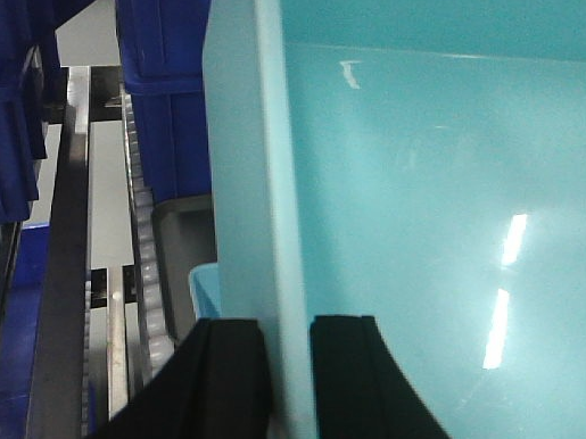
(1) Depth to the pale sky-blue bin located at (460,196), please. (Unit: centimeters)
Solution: 22.7
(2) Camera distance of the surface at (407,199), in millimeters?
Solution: 224
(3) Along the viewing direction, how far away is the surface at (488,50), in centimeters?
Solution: 25.0
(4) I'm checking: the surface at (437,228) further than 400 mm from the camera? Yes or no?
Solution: No.
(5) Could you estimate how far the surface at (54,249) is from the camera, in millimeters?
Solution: 607
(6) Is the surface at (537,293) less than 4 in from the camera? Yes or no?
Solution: No.
